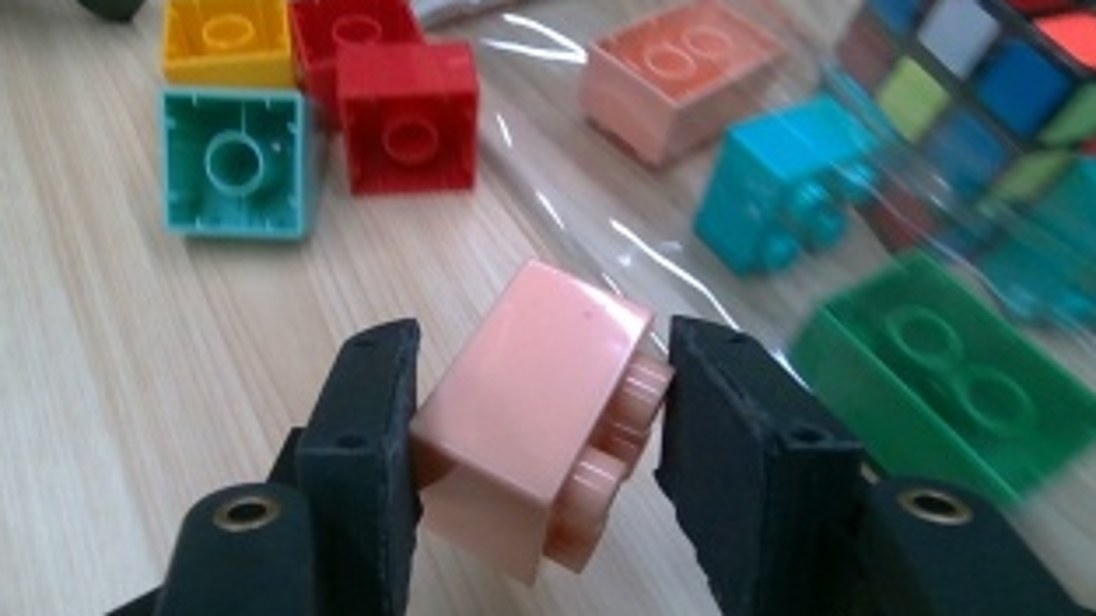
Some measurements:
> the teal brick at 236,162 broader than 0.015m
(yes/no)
yes
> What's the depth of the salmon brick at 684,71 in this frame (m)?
0.19m
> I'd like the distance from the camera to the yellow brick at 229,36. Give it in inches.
8in
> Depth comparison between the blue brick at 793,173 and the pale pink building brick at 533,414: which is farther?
the blue brick
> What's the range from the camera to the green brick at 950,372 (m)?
0.14m
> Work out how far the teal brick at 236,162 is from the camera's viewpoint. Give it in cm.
18cm
